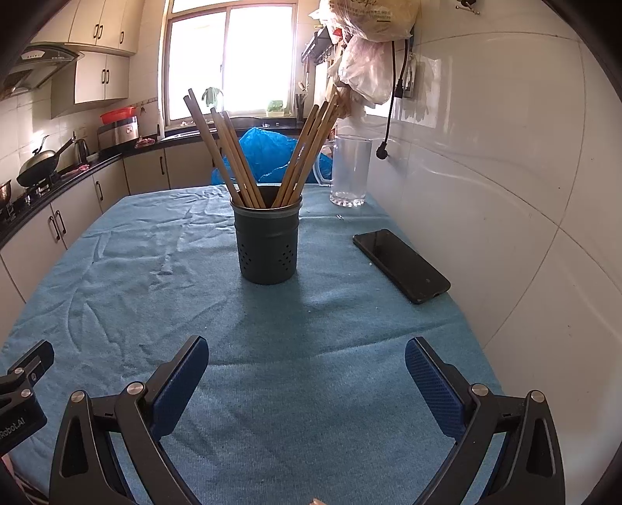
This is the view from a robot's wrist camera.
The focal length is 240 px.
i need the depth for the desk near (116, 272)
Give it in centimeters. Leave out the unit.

28.1

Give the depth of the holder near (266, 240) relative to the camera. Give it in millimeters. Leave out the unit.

250

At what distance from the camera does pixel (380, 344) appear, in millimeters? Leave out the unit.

224

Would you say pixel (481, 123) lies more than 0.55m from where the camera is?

No

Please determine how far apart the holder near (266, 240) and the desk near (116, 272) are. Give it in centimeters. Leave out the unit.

25.3

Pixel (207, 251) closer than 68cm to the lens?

Yes

